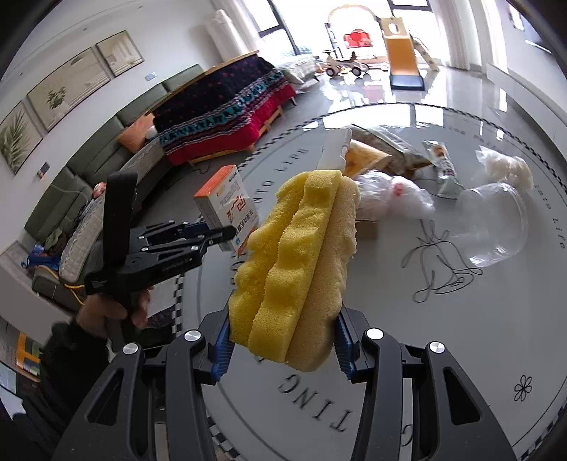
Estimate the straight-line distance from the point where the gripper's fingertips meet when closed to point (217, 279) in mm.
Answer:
191

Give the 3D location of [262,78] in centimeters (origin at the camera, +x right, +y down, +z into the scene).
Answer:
(-17.4, -123.9, 133.5)

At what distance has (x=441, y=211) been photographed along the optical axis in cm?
22.9

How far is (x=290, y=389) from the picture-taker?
0.176 metres

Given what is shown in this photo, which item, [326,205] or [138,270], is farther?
[138,270]

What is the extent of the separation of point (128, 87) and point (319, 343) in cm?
301.9

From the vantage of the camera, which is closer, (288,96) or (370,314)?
(370,314)

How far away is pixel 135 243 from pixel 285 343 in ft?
0.625

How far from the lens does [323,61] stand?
2091 mm

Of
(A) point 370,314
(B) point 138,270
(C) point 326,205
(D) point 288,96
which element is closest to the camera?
(C) point 326,205

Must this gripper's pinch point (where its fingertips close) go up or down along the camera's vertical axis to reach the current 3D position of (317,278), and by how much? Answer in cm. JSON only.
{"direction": "up", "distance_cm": 1.9}

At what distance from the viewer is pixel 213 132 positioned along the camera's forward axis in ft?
4.214

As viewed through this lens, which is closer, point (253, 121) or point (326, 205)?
point (326, 205)

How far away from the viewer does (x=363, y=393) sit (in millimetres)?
152

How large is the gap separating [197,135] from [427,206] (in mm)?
1542

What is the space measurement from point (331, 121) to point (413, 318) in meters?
0.460

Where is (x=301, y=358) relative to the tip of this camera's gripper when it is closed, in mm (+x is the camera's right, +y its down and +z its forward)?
(6, 14, -47)

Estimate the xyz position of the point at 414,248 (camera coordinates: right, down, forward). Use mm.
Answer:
(149, 10, 218)

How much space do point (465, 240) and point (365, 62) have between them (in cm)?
294.8

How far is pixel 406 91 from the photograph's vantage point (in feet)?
4.615

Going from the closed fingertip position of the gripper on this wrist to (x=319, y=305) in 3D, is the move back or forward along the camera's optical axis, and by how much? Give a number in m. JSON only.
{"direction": "back", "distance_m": 0.040}

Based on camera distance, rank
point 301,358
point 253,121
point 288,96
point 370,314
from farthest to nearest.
point 288,96 > point 253,121 > point 370,314 > point 301,358

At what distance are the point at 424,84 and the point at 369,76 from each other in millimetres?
789

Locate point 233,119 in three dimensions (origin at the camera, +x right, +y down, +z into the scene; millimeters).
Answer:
(-315, -730, 1161)

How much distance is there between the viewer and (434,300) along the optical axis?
176 millimetres

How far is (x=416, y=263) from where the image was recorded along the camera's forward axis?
0.680 feet

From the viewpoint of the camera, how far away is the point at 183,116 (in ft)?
4.007
